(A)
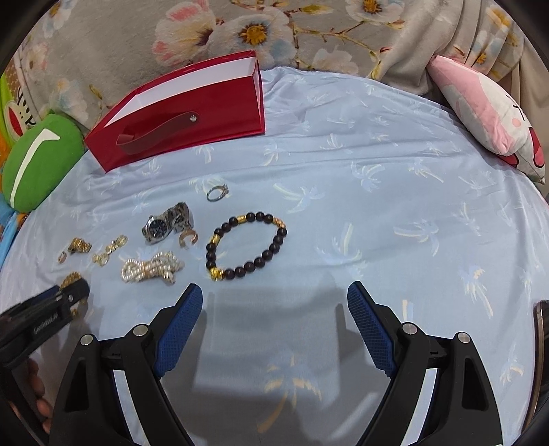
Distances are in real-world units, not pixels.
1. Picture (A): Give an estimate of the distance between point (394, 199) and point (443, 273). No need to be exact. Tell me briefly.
About 4 in.
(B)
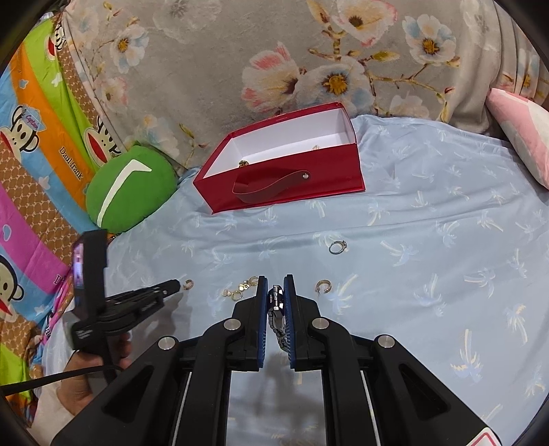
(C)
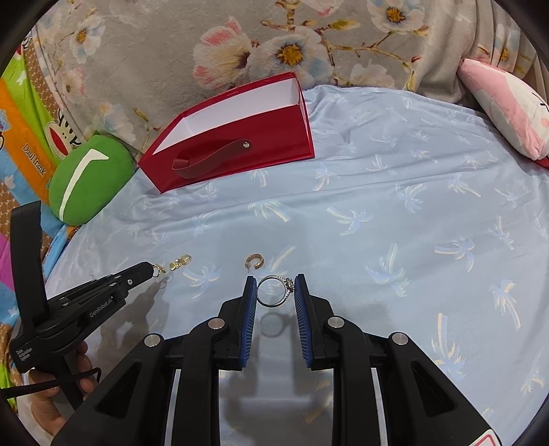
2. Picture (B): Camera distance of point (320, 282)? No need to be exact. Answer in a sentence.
It's about 10 in away.
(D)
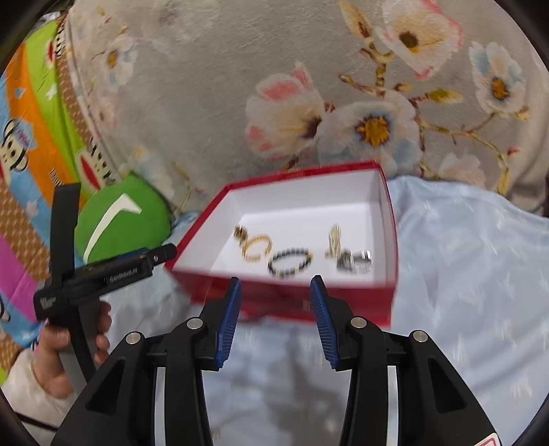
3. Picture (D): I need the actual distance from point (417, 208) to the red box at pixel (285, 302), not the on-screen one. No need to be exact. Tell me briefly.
Just about 11 in.
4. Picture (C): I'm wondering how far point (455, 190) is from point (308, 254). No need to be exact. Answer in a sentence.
It's about 8 in.
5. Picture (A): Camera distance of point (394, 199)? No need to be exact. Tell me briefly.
8 in from the camera.
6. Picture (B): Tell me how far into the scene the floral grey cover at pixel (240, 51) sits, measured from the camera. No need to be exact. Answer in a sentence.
It's about 16 in away.
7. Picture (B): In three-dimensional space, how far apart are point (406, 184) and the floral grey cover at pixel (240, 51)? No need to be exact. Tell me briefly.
20 in
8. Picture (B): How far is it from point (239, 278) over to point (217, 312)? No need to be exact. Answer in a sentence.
I get 2 in.
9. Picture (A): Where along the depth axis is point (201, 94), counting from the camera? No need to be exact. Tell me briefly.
Around 9 in.
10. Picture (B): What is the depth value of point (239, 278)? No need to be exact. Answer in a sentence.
The depth is 11 in.
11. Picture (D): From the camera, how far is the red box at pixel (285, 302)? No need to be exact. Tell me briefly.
Depth: 9 in.
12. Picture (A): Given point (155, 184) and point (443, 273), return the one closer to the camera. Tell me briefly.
Looks like point (443, 273).
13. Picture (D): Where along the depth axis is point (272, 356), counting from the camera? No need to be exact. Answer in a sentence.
The camera is 9 in from point (272, 356).
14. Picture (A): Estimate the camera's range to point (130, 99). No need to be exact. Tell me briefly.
14 in or so.
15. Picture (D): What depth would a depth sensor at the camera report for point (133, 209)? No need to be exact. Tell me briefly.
Roughly 21 in.
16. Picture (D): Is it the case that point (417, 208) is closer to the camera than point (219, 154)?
Yes.
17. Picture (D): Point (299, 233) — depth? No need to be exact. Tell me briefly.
Close to 15 in.
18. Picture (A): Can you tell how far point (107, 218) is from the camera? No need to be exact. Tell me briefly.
Close to 8 in.
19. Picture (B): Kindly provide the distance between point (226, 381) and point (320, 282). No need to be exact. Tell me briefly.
Looks like 8 in.
